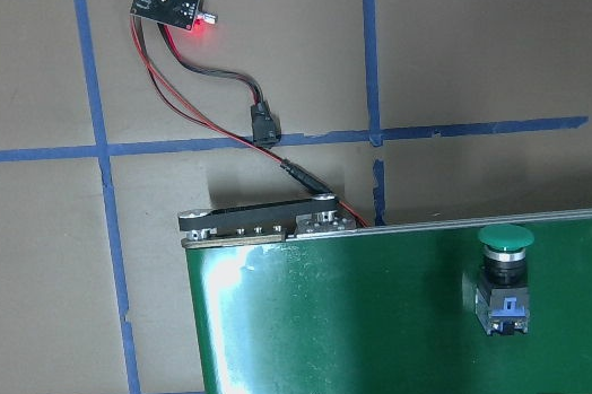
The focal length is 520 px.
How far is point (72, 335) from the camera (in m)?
0.494
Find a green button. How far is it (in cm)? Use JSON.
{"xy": [501, 236], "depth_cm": 38.0}
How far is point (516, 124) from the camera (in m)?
0.457
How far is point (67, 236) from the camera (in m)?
0.475
